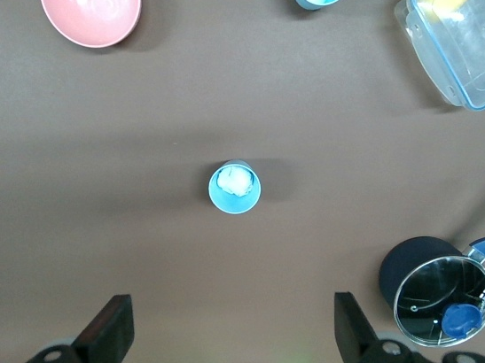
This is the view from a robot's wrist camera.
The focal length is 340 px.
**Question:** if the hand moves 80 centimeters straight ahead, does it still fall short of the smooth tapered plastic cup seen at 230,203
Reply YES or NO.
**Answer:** NO

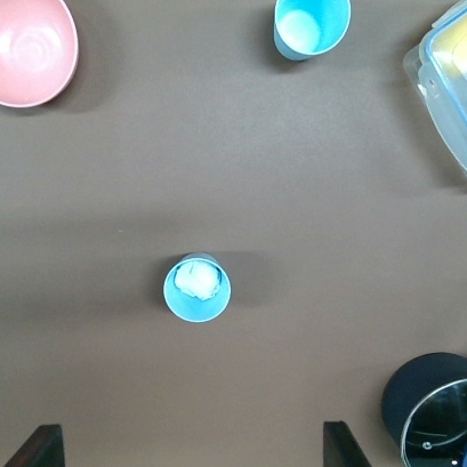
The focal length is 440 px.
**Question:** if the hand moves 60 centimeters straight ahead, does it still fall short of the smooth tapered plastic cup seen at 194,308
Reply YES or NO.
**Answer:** NO

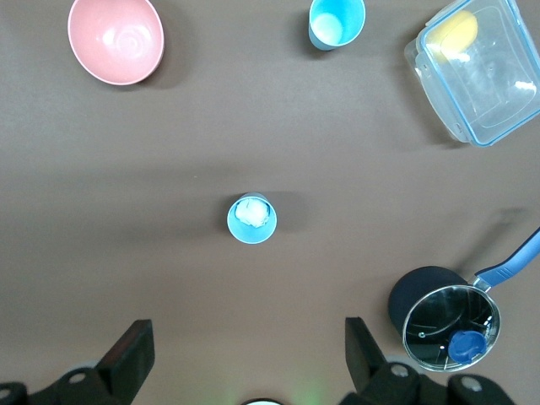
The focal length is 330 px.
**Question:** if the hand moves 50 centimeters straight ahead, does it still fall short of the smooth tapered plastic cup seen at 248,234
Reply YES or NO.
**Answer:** NO

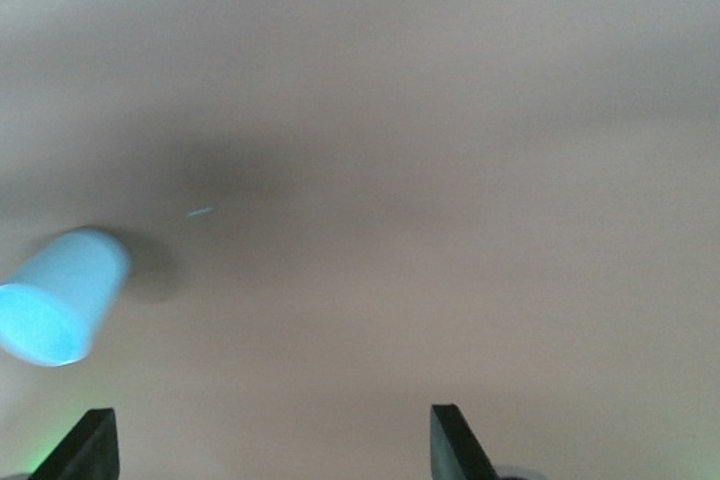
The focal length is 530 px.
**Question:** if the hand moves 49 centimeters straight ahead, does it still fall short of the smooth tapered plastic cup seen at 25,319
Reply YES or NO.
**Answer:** NO

